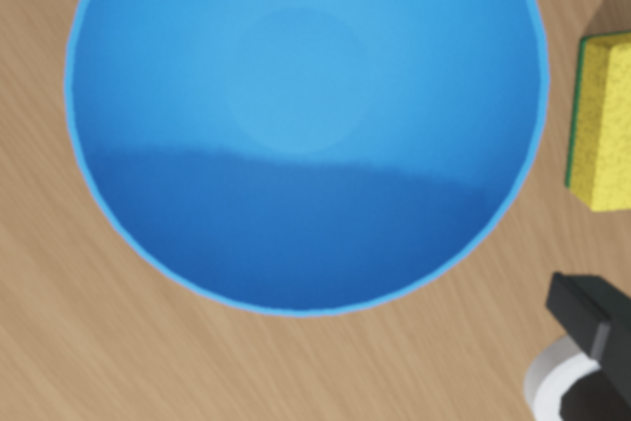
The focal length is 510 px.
**State the gripper-frame displacement from the fingertips to the bowl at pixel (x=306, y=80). Don't use digits.**
right by two centimetres / up by zero centimetres / forward by nineteen centimetres

**What vertical jog, in the tool frame, puts the fingertips in line with the spot at pixel (x=242, y=61)? Don't use digits.**
up by one centimetre

**gripper to the spot at pixel (x=63, y=414): go left or go right?**
left

